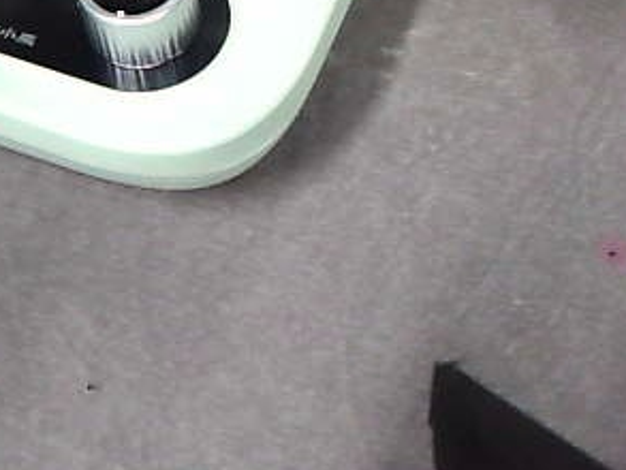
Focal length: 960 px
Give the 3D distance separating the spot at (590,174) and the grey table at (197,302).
13.2 cm
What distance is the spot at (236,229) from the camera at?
30.9 cm
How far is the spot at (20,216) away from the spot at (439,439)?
22.1 cm
